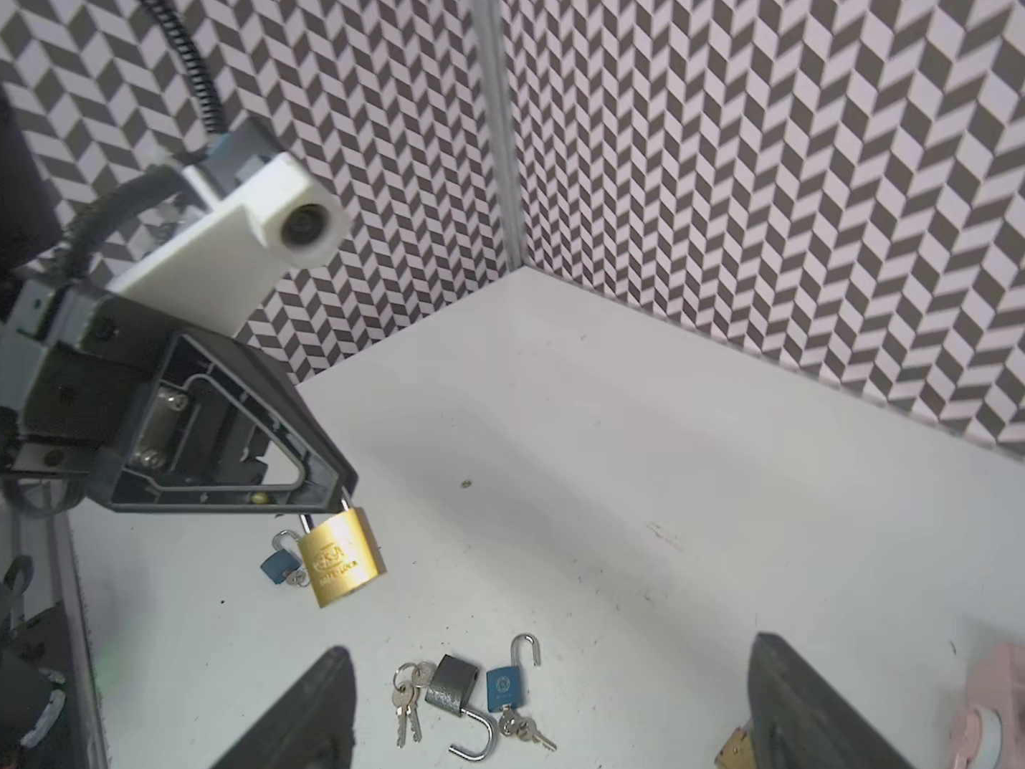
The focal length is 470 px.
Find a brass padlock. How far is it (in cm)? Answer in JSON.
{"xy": [340, 552], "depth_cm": 16.3}
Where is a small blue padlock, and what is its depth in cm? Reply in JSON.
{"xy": [507, 677], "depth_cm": 34.2}
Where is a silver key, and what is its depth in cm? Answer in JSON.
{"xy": [402, 692], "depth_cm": 34.6}
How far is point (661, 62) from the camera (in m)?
0.557
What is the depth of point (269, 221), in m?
0.184
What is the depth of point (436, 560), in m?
0.426
